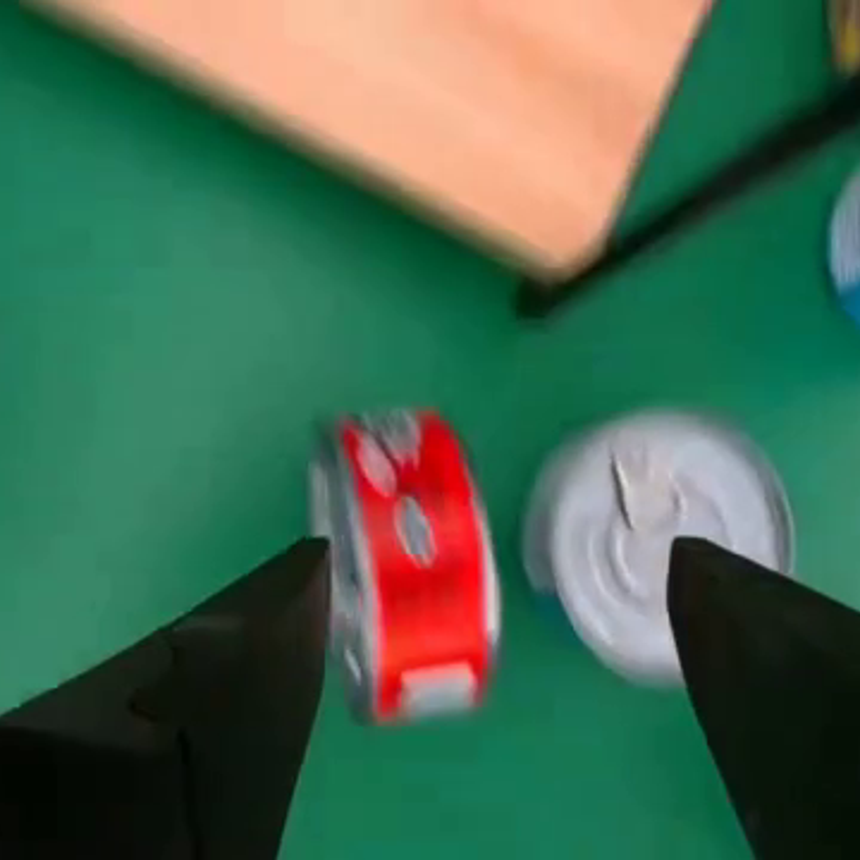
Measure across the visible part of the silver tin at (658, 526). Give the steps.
True size: about 8.5 cm
Edge pixels: (569, 616), (745, 440)
Size in pixels = sqrt((745 - 569)^2 + (616 - 440)^2) = 249 px
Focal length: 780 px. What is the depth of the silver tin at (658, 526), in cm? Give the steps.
Distance from the camera = focal length * true size / size in pixels = 780 * 8.5 / 249 = 26.6 cm
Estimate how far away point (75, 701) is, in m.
0.061
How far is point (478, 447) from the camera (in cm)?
27.4
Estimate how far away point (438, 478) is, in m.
0.190
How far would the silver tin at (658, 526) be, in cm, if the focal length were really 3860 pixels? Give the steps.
Distance from the camera = focal length * true size / size in pixels = 3860 * 8.5 / 249 = 131.8 cm
